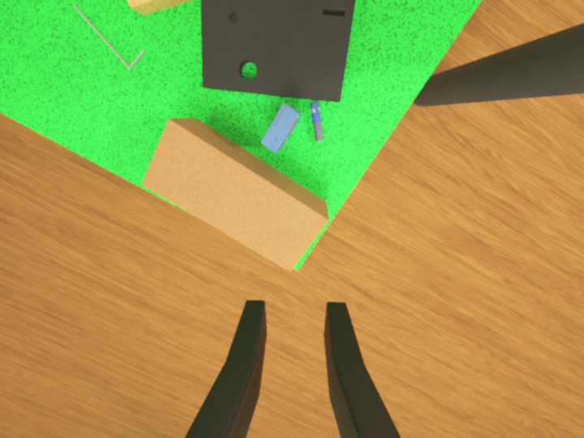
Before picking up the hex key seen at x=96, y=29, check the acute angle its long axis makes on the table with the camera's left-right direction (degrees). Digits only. 51
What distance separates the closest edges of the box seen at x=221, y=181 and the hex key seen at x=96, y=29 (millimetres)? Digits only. 89
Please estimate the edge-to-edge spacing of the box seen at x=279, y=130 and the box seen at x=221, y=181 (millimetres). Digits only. 30
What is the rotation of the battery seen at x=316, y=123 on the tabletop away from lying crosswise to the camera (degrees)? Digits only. 79
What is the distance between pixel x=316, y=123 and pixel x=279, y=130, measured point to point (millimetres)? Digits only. 70
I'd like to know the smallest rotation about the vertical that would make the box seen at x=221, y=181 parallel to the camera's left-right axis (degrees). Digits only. 32
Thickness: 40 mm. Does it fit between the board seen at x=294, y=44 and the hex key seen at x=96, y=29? Yes.
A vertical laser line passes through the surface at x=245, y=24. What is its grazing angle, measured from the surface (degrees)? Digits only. 90
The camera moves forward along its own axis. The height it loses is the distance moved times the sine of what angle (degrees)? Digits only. 69
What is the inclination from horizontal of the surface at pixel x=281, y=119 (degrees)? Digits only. 0
